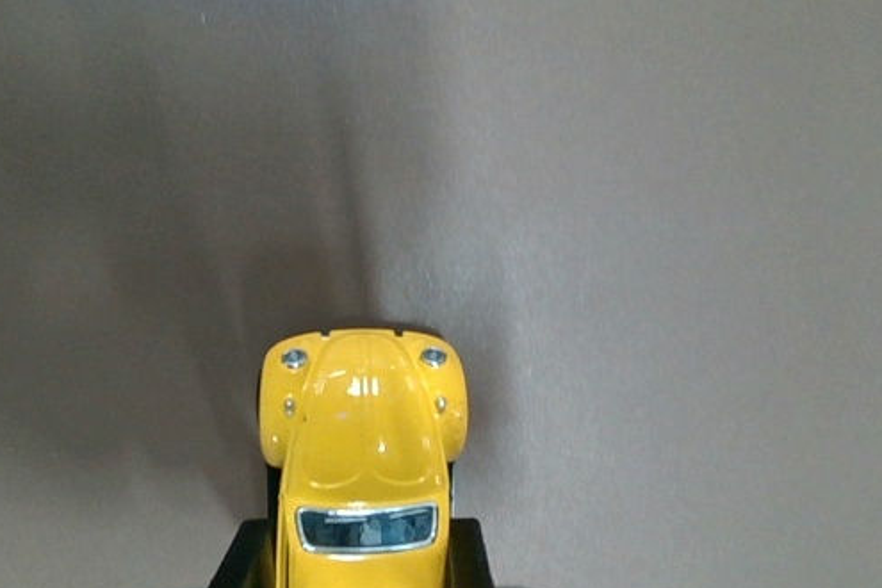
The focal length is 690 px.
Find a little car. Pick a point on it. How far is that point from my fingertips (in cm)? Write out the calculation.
Where the fingertips would meet: pixel (361, 551), depth ≈ 16.4 cm
Little car: pixel (362, 522), depth ≈ 13.6 cm
Ahead = object depth - fingertip depth = 13.6 - 16.4 = -2.8 cm
Right of the fingertips ≈ 0.2 cm
Down from the fingertips ≈ -1.6 cm
Straight-line distance = √(ahead² + right² + down²) = √((-2.8)² + 0.2² + (-1.6)²) = 3.2 cm
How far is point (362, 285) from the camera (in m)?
0.161
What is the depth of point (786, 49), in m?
0.164
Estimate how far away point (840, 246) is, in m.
0.171
